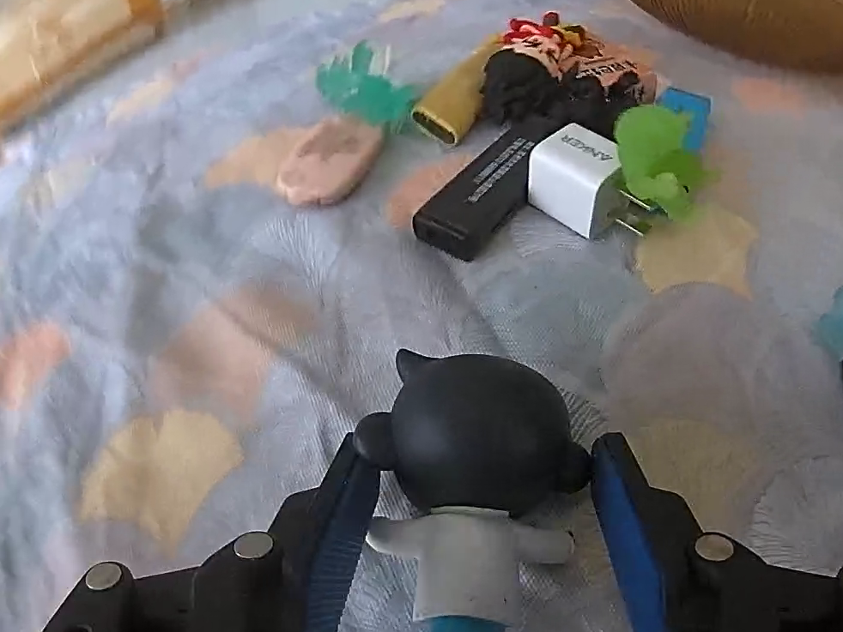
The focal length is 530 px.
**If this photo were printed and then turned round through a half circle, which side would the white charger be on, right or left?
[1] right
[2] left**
2

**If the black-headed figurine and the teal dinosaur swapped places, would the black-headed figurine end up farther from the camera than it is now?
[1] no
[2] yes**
2

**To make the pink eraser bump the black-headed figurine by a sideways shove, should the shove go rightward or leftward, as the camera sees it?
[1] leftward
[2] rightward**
2

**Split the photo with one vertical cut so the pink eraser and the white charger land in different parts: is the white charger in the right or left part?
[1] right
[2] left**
1

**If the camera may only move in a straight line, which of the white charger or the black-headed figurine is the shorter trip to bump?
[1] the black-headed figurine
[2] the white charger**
1

